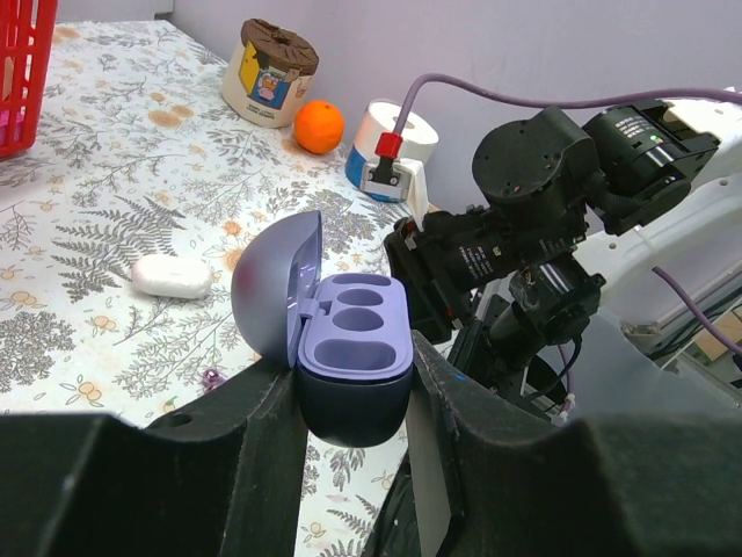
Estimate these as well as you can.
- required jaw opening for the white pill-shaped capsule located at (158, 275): 4 cm
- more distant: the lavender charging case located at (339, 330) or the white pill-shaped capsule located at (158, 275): the white pill-shaped capsule
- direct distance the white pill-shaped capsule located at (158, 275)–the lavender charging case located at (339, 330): 33 cm
